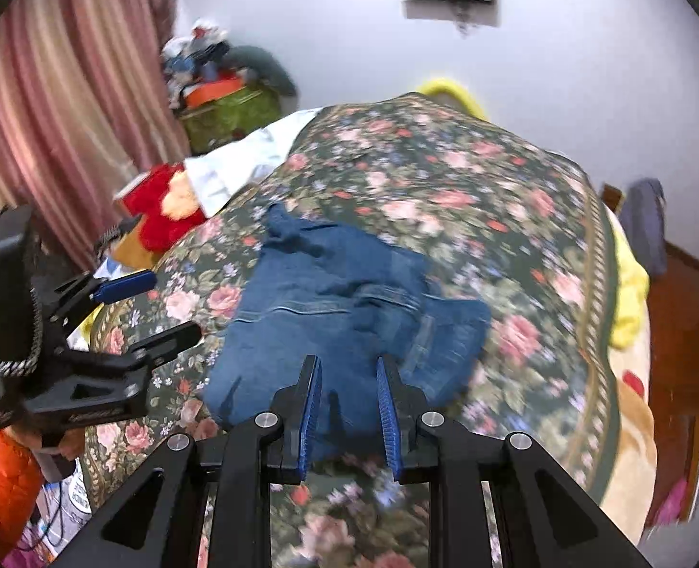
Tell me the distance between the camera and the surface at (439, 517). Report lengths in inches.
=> 1.8 inches
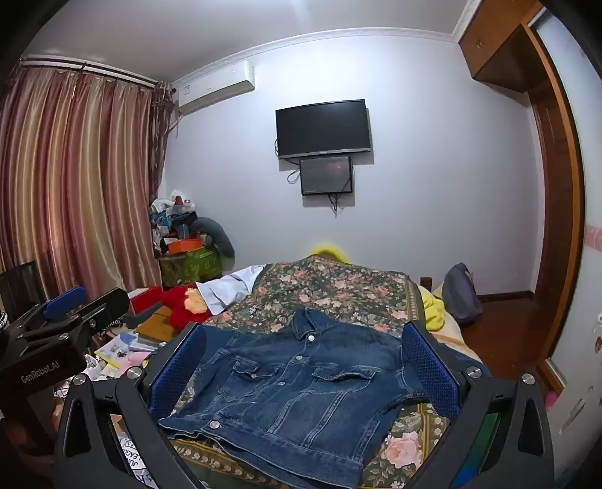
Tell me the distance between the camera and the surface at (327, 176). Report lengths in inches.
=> 66.6 inches
